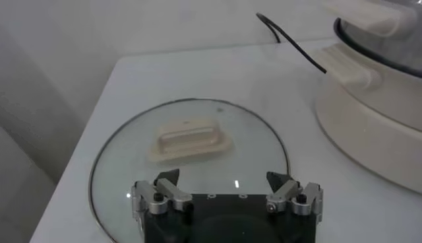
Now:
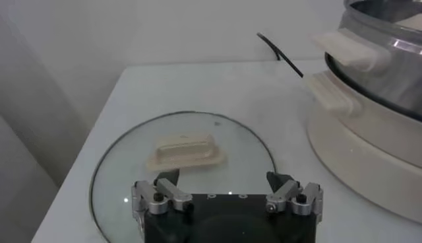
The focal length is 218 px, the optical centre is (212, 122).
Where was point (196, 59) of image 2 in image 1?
[193, 45]
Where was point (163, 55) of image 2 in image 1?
[158, 43]
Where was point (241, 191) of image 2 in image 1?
[250, 178]
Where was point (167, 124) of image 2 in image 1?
[167, 113]
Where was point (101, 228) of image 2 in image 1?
[104, 225]
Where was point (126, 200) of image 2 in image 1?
[128, 195]
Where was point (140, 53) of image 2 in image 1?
[134, 42]
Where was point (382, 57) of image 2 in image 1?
[406, 17]
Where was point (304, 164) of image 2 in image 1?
[316, 146]
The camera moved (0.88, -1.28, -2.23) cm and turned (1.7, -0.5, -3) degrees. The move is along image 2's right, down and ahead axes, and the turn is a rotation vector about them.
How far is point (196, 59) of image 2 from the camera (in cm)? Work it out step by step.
Match in image 1: (193, 45)
Lens distortion: small
Corrected for the turn = (193, 45) rotated by (-1.7, 0.5, 3) degrees = (199, 51)
Disparity in y = 51 − 59 = -8 px, too small to triangulate
Depth by eye ≈ 61.8 cm
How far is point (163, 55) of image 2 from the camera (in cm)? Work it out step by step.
Match in image 1: (158, 43)
Lens distortion: small
Corrected for the turn = (158, 43) rotated by (-1.7, 0.5, 3) degrees = (165, 48)
Disparity in y = 48 − 55 = -7 px, too small to triangulate
Depth by eye ≈ 60.6 cm
